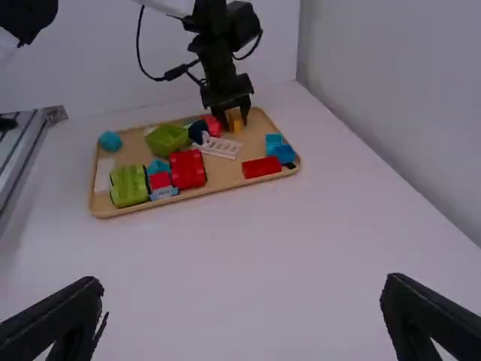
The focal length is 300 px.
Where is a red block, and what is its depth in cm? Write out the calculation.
Position in the image: (266, 165)
Endpoints: (242, 171), (279, 163)
Size in pixels = sqrt((279 - 242)^2 + (171 - 163)^2) = 38 px
True size ≈ 6.7 cm
Distance from the camera = focal length * true size / size in pixels = 300 * 6.7 / 38 = 52.9 cm
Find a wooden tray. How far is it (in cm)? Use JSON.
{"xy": [224, 172], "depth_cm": 54.1}
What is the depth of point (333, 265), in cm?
38.9
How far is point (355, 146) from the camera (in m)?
0.592
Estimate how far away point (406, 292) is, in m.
0.081
